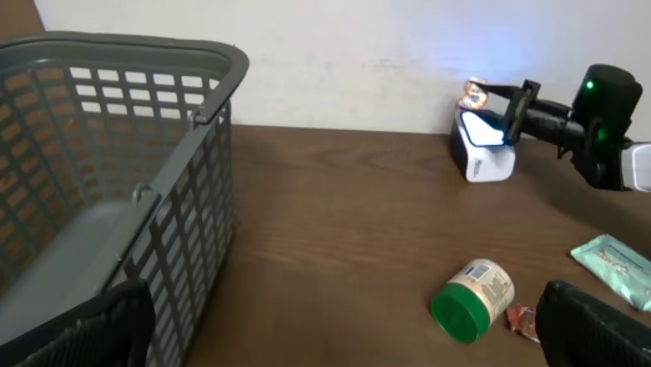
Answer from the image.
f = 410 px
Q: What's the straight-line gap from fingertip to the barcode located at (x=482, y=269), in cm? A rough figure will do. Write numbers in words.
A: Forty-four centimetres
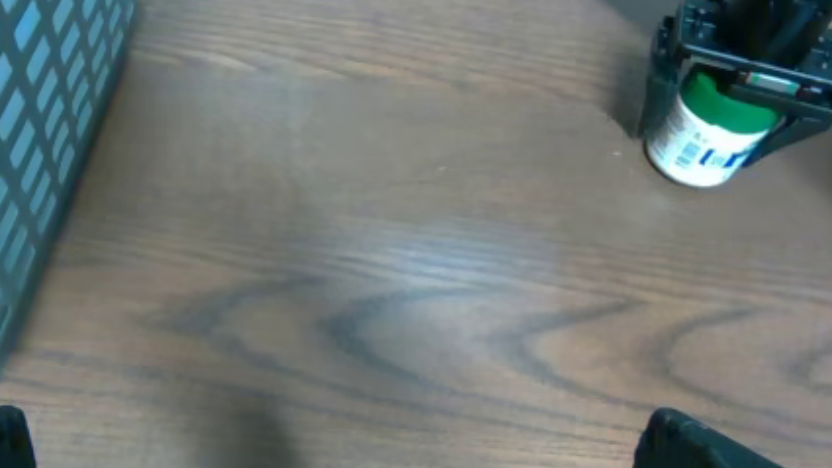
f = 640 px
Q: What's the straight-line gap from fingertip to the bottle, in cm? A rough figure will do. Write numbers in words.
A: Forty-five centimetres
